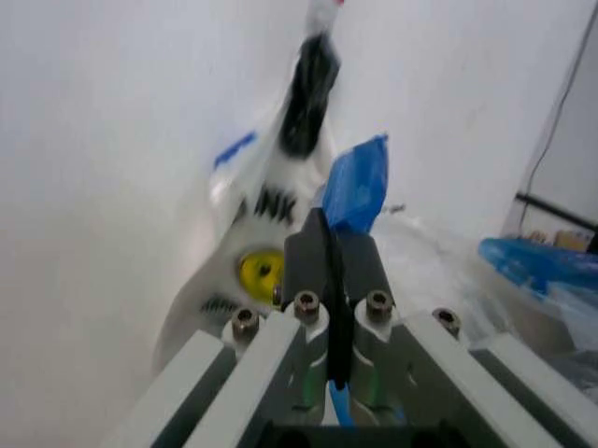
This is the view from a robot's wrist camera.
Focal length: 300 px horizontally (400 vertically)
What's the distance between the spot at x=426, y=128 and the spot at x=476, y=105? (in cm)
Around 10.7 centimeters, point to point.
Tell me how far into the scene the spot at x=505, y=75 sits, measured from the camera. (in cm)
Close to 53.6 centimeters.
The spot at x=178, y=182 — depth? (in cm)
Estimated at 40.8 centimeters.
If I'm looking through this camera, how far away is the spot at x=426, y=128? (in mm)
That's 514 millimeters.
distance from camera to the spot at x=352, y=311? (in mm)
It's 91 millimeters away.
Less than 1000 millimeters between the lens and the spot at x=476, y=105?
Yes.
